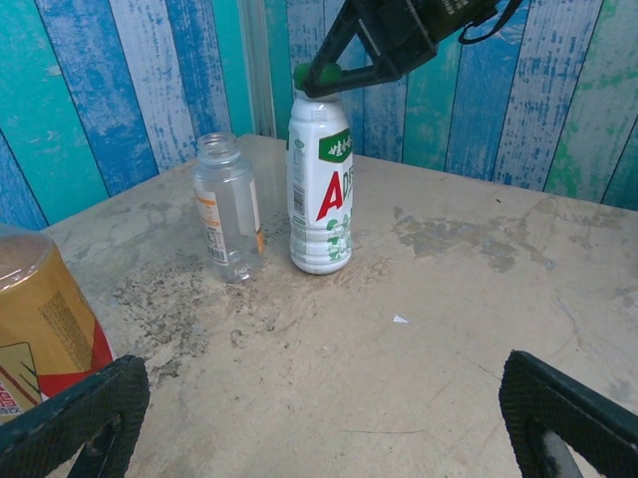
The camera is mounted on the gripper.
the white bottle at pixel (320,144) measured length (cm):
17
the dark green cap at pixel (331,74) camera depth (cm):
32
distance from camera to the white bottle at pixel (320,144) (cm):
34
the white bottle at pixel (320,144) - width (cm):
6
